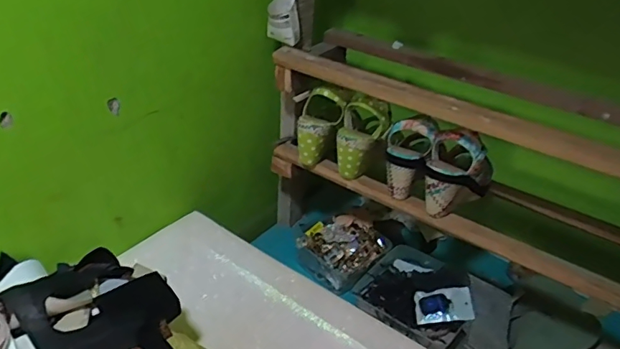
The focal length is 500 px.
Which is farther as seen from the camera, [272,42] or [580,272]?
[272,42]

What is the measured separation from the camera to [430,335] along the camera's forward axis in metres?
0.858

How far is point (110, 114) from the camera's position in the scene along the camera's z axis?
737 millimetres

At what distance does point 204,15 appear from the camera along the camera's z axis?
81.1 centimetres

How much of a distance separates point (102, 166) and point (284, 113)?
1.270 feet

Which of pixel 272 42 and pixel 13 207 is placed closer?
pixel 13 207

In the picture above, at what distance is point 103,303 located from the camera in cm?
56.6

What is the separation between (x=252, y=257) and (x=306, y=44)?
0.416 metres

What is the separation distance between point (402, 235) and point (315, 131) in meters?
0.426

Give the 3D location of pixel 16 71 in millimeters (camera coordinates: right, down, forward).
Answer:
(-359, -126, 608)

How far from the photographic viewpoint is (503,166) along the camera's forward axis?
988 mm

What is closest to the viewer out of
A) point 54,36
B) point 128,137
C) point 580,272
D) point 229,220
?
point 54,36

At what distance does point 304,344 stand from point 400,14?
804 millimetres

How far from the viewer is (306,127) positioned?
34.43 inches

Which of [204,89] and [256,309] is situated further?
[204,89]

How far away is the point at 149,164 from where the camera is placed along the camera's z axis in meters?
0.819

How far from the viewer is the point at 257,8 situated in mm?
875

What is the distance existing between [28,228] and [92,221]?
0.104m

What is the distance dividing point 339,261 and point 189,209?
0.304 meters

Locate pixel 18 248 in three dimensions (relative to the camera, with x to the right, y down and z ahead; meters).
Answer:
(-0.402, 0.101, 0.686)

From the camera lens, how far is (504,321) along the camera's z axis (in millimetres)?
884

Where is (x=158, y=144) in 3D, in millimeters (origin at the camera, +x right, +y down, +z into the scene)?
(-249, -49, 821)

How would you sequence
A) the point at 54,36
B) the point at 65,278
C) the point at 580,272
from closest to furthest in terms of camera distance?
the point at 65,278, the point at 54,36, the point at 580,272
